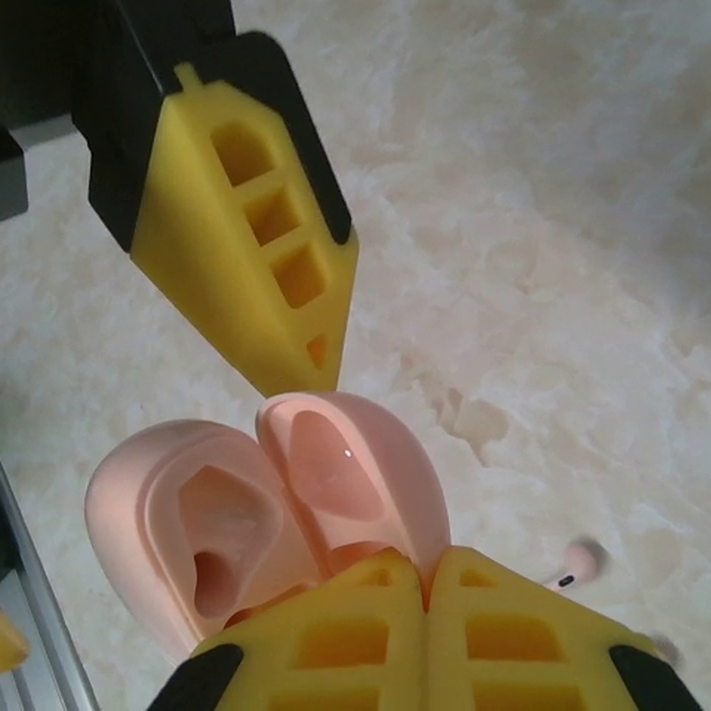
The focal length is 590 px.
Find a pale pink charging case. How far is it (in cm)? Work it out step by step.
Location: (212, 525)
Edge pixels: (103, 563), (428, 460)
Size in pixels = √((428 - 103)² + (563 - 460)²) = 341 px
Real size ≈ 5.0 cm
Distance = focal length · real size / size in pixels = 590 · 5.0 / 341 = 8.7 cm
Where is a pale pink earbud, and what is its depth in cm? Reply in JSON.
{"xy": [581, 562], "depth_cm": 26.3}
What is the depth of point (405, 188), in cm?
36.6
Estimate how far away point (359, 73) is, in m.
0.41
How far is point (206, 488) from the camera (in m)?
0.09
